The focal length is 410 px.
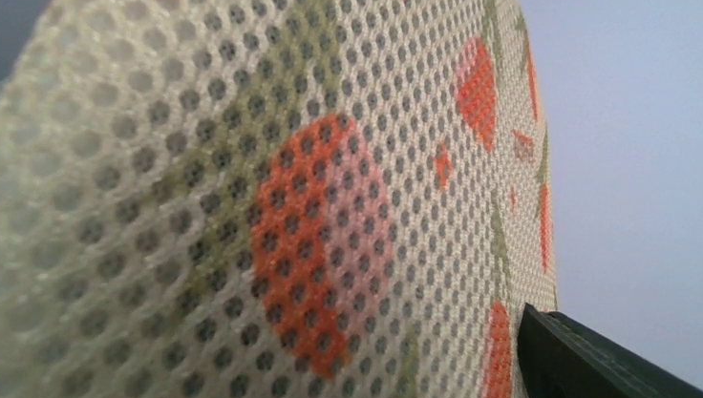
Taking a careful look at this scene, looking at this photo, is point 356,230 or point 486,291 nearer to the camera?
point 356,230

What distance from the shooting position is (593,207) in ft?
1.410

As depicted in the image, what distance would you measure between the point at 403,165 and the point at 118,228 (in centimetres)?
4.5

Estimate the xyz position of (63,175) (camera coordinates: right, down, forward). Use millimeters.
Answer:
(-30, -3, 42)

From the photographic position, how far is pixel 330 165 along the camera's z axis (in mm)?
61

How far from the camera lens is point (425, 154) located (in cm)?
7.6

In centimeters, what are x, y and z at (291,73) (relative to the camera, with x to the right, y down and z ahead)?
(-0.8, -1.8, 5.7)

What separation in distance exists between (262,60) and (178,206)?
2.2 centimetres

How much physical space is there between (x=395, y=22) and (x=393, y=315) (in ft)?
0.165

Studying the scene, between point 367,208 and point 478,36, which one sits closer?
point 367,208

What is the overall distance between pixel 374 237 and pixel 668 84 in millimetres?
480

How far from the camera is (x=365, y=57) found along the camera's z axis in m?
0.066

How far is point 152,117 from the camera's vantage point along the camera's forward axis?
0.047 metres

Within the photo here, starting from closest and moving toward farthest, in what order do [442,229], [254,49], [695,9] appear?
[254,49]
[442,229]
[695,9]

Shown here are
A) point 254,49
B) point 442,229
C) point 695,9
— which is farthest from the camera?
point 695,9

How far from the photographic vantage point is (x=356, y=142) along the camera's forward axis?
0.212 ft

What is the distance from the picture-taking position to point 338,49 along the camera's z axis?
0.062m

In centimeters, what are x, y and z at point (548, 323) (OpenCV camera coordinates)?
(4.2, 2.7, 8.8)

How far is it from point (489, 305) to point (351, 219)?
0.133 feet

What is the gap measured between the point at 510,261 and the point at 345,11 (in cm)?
6.6

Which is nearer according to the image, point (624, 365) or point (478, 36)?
point (624, 365)

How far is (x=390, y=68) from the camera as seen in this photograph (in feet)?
0.233

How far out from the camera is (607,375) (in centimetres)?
6.8
